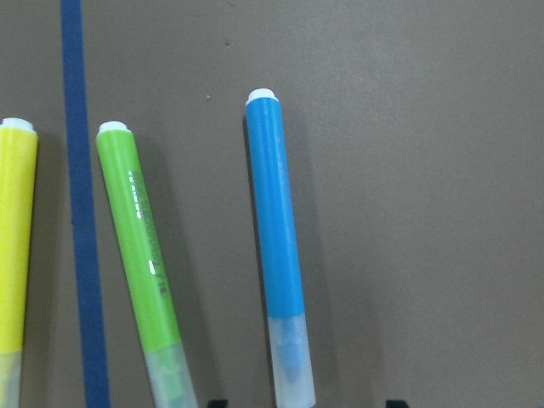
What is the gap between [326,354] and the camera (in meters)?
0.16

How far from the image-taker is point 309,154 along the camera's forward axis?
17.6 cm

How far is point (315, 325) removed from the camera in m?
0.16

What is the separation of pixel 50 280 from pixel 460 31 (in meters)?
0.22

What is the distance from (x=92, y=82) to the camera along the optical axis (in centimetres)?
18.2

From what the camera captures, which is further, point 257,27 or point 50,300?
point 257,27

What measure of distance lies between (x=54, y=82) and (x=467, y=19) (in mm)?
199

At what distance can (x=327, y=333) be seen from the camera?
16.3 cm

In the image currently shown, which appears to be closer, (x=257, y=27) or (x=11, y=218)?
(x=11, y=218)

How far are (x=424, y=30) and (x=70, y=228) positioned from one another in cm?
18.7

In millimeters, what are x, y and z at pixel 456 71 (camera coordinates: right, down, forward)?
(87, -62, 185)

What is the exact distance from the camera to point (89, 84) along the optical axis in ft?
0.60

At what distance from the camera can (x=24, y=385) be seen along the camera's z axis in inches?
6.23

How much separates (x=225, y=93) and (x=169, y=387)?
12.6cm

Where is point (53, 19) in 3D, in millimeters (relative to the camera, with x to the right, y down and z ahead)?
(-106, -89, 188)

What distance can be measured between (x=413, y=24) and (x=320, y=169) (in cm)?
8.6

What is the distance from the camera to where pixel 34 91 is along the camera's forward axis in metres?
0.18

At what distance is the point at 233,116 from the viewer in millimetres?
179

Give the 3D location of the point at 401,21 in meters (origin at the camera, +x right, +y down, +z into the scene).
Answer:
(0.062, -0.087, 0.189)

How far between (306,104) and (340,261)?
73mm
